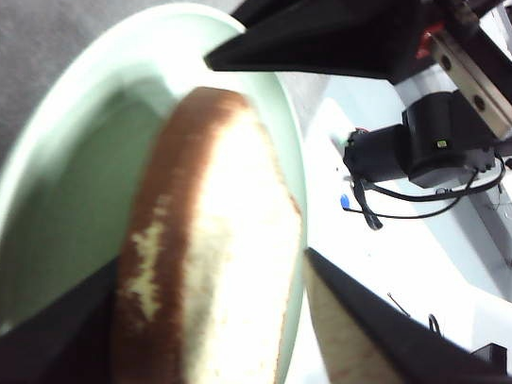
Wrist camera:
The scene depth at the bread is 9.4 centimetres.
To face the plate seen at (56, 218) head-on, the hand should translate 4.8 centimetres left and 1.1 centimetres up.
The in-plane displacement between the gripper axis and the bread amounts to 0.3 centimetres left and 1.9 centimetres up.
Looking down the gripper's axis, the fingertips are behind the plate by 0.6 centimetres.
